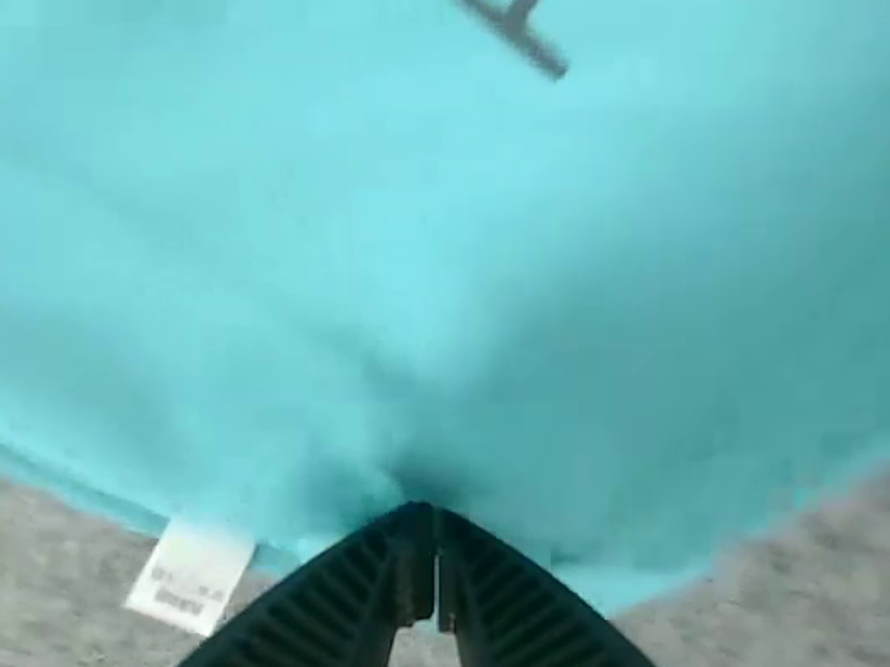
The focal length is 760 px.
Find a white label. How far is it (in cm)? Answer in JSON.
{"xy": [188, 574], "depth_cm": 16.9}
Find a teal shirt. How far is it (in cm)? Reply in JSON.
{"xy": [605, 271], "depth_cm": 12.3}
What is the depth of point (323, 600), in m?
0.105
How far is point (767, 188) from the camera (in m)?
0.119
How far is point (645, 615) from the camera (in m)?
0.166
